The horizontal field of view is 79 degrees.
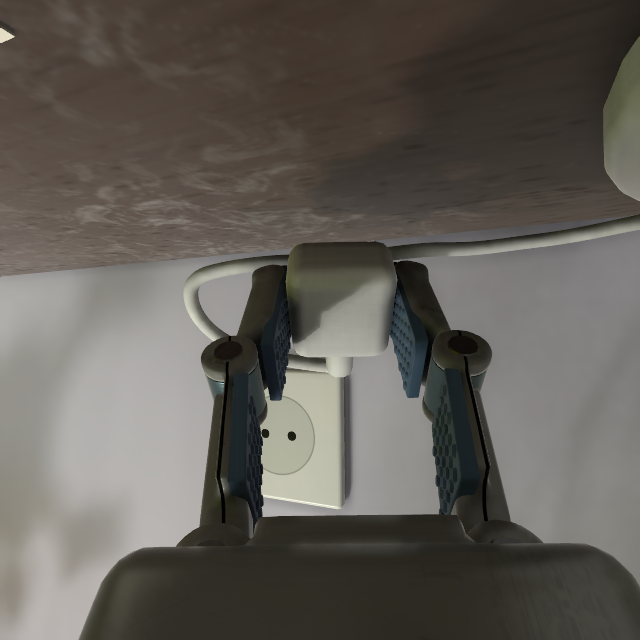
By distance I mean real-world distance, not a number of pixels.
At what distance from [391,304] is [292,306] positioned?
32 mm

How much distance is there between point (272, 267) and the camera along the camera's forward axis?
137 millimetres

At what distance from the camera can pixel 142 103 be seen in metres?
0.093

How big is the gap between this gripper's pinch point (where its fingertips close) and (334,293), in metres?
0.017

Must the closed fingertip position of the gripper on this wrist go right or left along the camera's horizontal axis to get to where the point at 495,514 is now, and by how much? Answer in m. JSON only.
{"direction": "right", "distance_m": 0.027}

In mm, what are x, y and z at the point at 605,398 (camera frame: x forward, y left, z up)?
(193, -142, -39)

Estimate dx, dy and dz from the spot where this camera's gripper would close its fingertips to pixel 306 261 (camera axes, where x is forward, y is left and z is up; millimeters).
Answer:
(-13, 12, 16)

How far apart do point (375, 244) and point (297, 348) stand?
0.046m

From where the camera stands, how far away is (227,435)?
0.083 m

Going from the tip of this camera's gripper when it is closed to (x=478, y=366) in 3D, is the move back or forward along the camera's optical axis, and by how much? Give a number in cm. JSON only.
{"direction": "back", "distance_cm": 4.0}

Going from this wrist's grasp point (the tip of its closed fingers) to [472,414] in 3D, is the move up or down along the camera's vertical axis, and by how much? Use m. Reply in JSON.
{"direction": "down", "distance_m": 0.023}

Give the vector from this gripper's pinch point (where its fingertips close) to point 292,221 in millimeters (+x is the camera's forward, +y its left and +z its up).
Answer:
(56, 21, 46)

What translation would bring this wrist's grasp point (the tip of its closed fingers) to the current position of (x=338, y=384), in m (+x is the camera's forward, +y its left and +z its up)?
(0.098, -0.004, -0.041)

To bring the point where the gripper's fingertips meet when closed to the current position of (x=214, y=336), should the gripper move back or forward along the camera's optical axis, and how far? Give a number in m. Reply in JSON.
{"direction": "forward", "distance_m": 0.029}

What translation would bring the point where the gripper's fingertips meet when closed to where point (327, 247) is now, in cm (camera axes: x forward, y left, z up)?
(-0.8, 0.5, 2.2)

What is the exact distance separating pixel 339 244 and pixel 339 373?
5.3 centimetres

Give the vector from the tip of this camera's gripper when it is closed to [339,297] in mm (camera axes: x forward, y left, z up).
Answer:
(-14, 1, 5)

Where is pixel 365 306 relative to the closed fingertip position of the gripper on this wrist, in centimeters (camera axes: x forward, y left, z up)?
(-1.2, -0.7, 0.2)

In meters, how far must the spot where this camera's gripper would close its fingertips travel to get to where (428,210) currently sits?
0.075

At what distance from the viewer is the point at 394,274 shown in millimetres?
122
